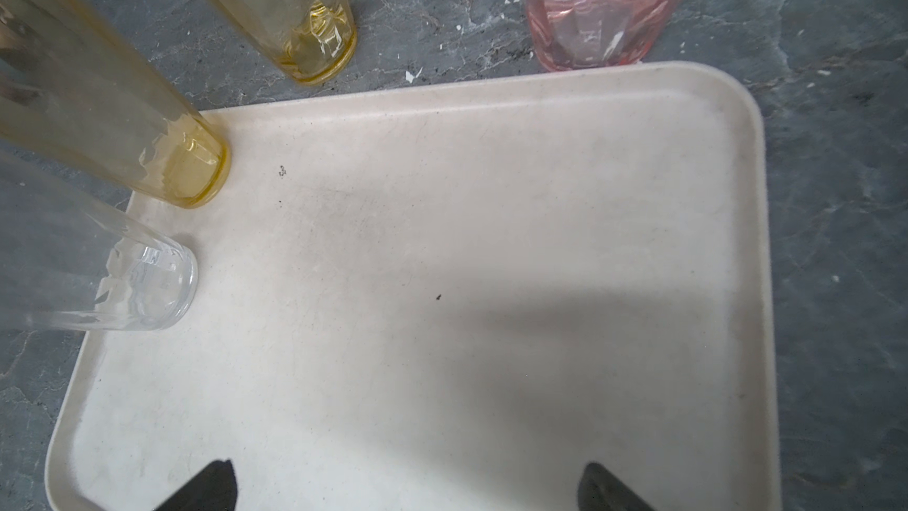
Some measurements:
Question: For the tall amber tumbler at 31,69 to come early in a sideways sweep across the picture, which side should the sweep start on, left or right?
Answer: left

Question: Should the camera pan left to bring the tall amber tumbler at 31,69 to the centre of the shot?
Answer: yes

